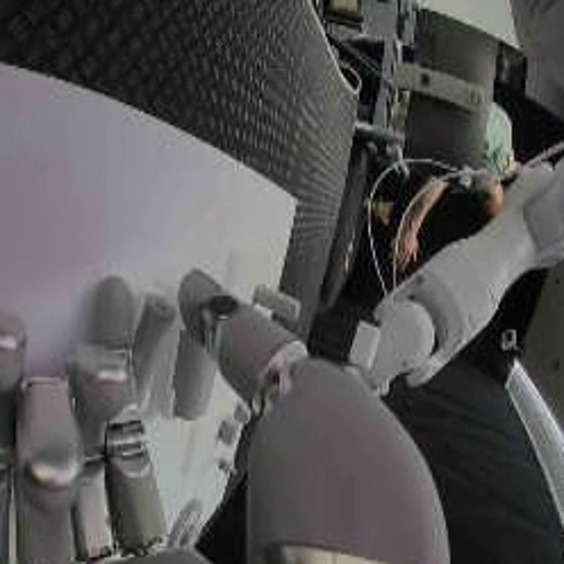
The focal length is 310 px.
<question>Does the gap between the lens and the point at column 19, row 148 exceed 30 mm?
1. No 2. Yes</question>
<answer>2</answer>
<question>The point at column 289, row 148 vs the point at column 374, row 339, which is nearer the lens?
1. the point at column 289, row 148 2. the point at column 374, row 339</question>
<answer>1</answer>
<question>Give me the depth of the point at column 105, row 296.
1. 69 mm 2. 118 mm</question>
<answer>2</answer>
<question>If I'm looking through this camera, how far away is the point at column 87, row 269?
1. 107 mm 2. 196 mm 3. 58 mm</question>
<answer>1</answer>
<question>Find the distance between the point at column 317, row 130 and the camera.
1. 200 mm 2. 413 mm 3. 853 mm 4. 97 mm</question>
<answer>2</answer>
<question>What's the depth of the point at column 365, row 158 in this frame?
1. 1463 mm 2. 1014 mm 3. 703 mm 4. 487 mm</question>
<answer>1</answer>
